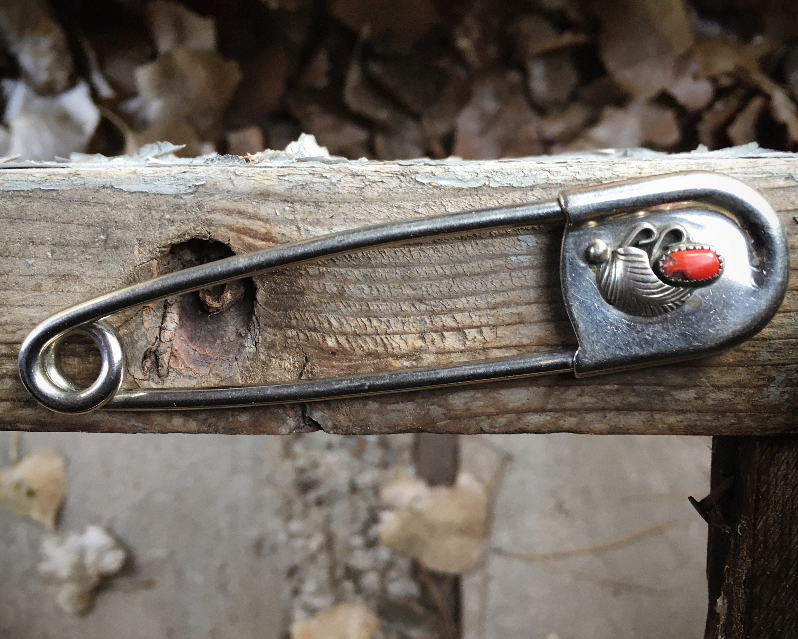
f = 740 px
Q1. How wide does the large safety pin at (594, 278) measure? Measure in cm.
A1. 2.2 cm

Q2. The silver leaf motif at (638, 284) — how wide is it in reality? Measure in cm.
A2. 0.8 cm

Q3. From this photo, how wide is the silver clasp cap at (677, 239)? Measure in cm.
A3. 2.5 cm

Q4. From the silver leaf motif at (638, 284), how far is the safety pin shaft at (250, 265)? Measure in cm.
A4. 5.3 cm

Q5. To pick up the safety pin shaft at (250, 265), how wide is it across? Measure in cm.
A5. 2.1 cm

Q6. Measure longest side of the safety pin shaft at (250, 265). Measure in cm.
A6. 7.9 cm

Q7. What's the as-the-crow-flies distance from the silver clasp cap at (677, 239) to the large safety pin at (594, 278)? Measure in cm.
A7. 1.2 cm

Q8. How much length does the large safety pin at (594, 278) have? Measure in cm.
A8. 10.6 cm

